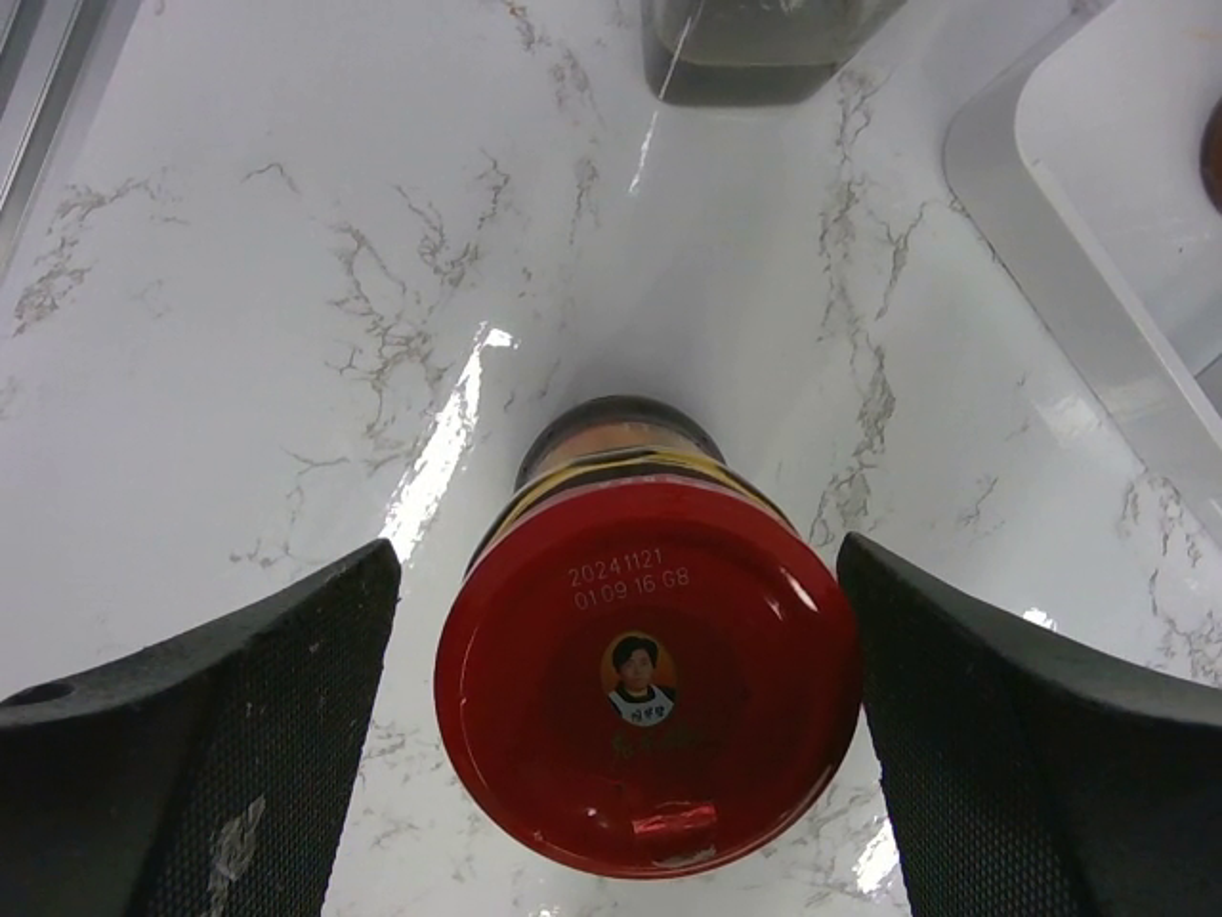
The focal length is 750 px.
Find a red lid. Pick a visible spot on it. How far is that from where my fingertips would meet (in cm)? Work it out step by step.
Where the fingertips would meet: pixel (613, 555), depth ≈ 14.9 cm
Red lid: pixel (659, 765), depth ≈ 11.4 cm
Forward = object depth - fingertip depth = 11.4 - 14.9 = -3.5 cm
Right of the fingertips ≈ 0.7 cm
Down from the fingertips ≈ 2.8 cm
Total distance = sqrt(forward^2 + right^2 + down^2) = sqrt((-3.5)^2 + 0.7^2 + 2.8^2) = 4.5 cm
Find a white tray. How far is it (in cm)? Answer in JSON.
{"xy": [1075, 153], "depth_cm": 22.8}
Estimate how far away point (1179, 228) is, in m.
0.233
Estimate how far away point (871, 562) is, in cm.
13.0
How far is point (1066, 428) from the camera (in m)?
0.247
